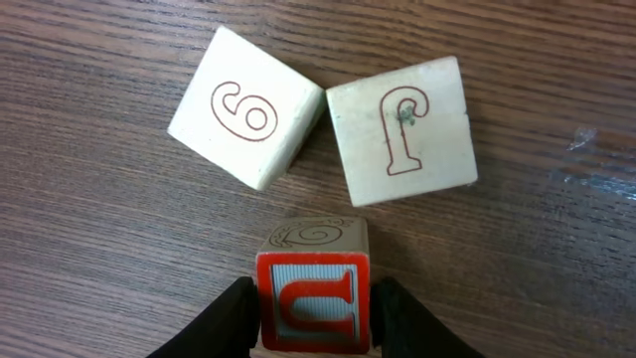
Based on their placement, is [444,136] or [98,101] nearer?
[444,136]

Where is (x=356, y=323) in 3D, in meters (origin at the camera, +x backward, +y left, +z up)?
(-0.083, -0.010, -0.037)

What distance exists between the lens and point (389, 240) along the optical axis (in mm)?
111

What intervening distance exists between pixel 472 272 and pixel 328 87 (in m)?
0.079

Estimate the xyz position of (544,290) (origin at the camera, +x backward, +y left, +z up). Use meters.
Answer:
(-0.108, -0.076, -0.038)

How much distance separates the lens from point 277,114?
0.078 metres

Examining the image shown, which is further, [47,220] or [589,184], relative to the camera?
[47,220]

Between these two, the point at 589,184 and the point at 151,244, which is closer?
the point at 589,184

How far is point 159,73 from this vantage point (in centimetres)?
11.0

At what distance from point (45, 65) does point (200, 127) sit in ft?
0.270

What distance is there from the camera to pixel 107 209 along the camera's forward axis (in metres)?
0.123

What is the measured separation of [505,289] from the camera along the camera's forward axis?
0.359 ft

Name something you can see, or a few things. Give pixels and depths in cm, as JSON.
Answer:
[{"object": "hooked letter", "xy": [399, 129], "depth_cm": 7.4}, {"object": "worktop", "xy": [109, 248], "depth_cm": 12.6}]

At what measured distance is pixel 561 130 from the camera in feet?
0.321

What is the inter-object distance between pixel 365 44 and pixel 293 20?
0.94 inches

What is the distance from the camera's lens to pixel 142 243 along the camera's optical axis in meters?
0.124

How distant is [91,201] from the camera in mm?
123

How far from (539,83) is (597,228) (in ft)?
0.166
